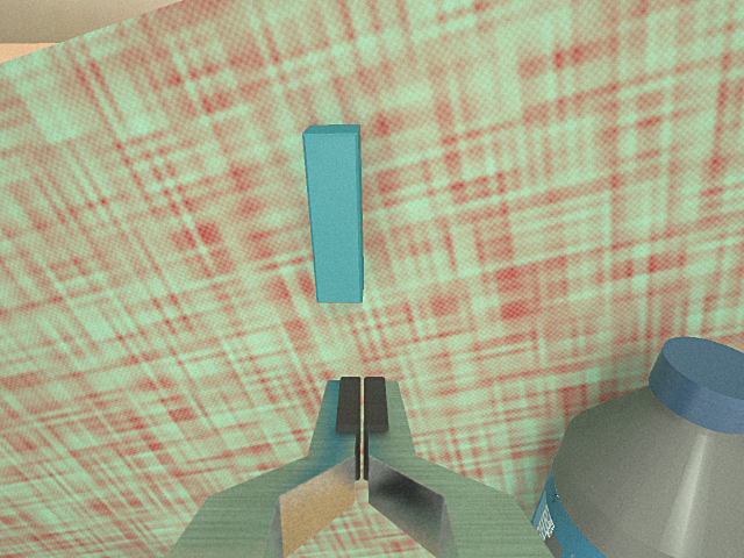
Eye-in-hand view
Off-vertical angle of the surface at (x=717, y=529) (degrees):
59
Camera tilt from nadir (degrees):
29
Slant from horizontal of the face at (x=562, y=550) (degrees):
71
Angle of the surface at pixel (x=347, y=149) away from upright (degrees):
90
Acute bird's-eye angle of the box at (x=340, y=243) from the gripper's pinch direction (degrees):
88
